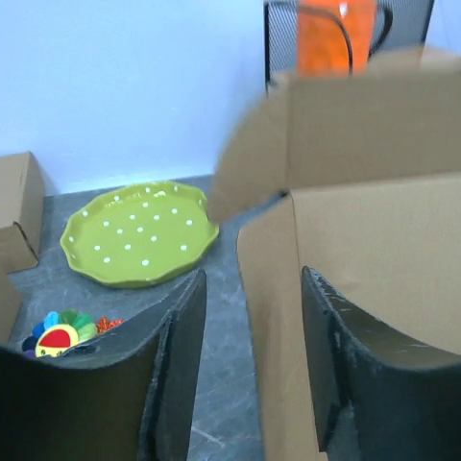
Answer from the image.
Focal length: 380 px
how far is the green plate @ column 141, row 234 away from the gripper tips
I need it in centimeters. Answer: Approx. 36 centimetres.
